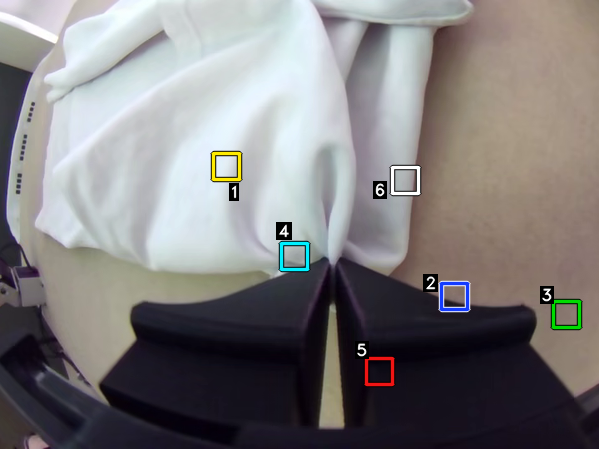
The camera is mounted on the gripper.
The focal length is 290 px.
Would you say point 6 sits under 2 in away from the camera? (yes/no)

No.

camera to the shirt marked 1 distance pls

5.6 in.

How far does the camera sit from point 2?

4.5 in.

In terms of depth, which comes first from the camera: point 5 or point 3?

Point 5.

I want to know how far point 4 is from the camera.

5.2 in.

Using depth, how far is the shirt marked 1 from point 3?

7.5 in.

